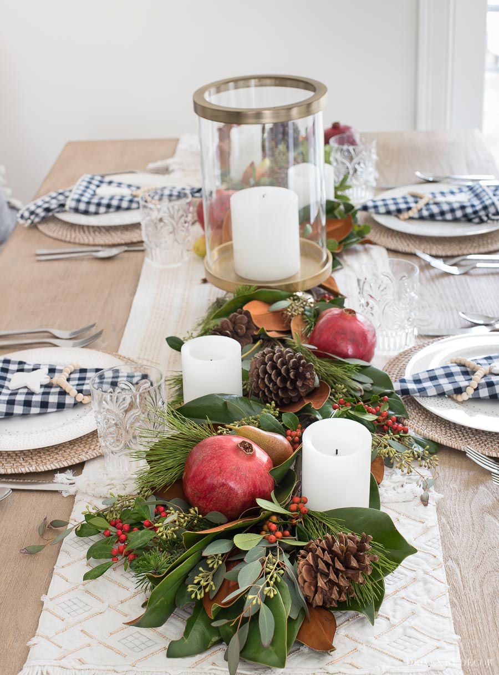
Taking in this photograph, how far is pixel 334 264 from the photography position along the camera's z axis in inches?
49.2

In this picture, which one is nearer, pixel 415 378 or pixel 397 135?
pixel 415 378

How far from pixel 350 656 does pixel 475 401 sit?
1.30 ft

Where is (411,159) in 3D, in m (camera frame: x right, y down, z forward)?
(0.40, -0.44, 1.73)

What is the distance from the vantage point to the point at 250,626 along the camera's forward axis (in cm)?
56

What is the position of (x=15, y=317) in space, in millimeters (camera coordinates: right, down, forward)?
(-399, -34, 1184)

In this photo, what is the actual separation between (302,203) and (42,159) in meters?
2.11

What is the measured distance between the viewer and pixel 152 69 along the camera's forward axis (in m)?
2.71

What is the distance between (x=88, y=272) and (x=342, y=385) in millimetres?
682

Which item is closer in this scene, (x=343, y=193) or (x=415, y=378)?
(x=415, y=378)

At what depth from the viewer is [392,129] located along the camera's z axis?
2.78 metres

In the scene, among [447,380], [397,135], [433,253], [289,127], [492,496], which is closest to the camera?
[492,496]

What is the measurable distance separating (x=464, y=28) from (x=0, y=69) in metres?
1.76

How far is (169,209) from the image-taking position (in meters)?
1.33

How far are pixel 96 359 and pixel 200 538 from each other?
1.49 ft

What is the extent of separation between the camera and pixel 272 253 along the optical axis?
1037 millimetres

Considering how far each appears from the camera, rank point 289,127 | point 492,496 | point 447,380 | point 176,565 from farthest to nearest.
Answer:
point 289,127 → point 447,380 → point 492,496 → point 176,565

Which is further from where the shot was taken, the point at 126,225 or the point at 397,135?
the point at 397,135

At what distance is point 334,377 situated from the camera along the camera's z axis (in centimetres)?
84

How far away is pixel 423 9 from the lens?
2500 mm

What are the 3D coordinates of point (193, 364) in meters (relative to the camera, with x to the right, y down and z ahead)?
(-0.06, 0.03, 0.79)

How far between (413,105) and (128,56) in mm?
1123

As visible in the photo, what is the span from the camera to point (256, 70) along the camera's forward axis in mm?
2699
